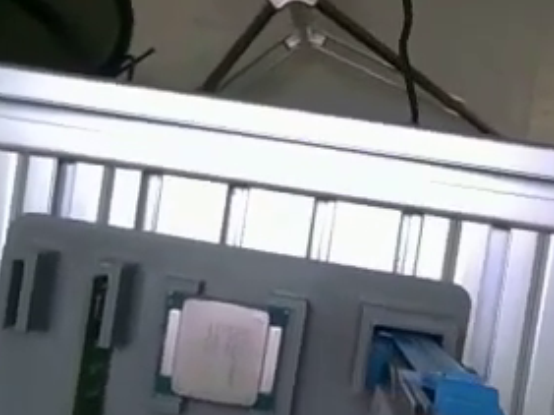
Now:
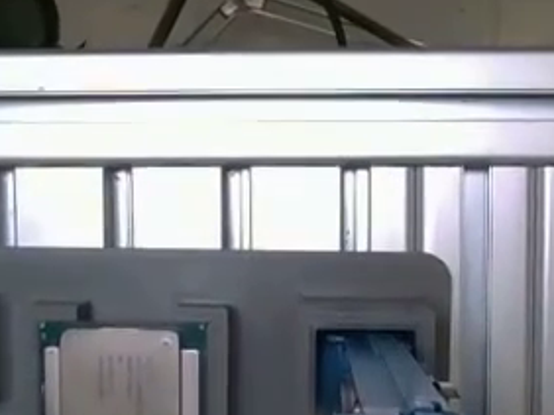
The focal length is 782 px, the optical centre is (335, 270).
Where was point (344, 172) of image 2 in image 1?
[404, 215]
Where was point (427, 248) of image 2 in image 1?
[456, 280]
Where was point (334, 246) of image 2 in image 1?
[389, 268]
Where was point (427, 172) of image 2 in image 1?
[464, 225]
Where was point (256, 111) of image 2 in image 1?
[347, 161]
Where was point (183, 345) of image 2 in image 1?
[271, 323]
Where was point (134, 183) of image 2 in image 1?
[249, 199]
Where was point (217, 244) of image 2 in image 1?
[303, 254]
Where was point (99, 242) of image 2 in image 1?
[216, 239]
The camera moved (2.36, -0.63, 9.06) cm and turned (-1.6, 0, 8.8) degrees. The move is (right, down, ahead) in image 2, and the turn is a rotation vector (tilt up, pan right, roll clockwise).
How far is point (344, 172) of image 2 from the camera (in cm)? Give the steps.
Same point in image 1: (404, 215)
Lens distortion: small
With the camera's turn undone = (404, 215) rotated by (1.6, 0, -8.8) degrees = (393, 183)
Shift in x = 393 - 344 = 49 px
Pixels from centre = 393 - 335 = 58 px
Depth = (focal length * move right - pixels from centre * move ahead) / shift = (782 * 2.36 - 58 * 9.06) / 49 = (1845.52 - 525.48) / 49 = 1320.04 / 49 = 26.9 cm
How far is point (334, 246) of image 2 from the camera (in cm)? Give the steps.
Same point in image 1: (389, 268)
Lens distortion: small
With the camera's turn undone = (389, 268) rotated by (1.6, 0, -8.8) degrees = (386, 238)
Shift in x = 386 - 334 = 52 px
Pixels from centre = 386 - 335 = 51 px
Depth = (focal length * move right - pixels from centre * move ahead) / shift = (782 * 2.36 - 51 * 9.06) / 52 = (1845.52 - 462.06) / 52 = 1383.46 / 52 = 26.6 cm
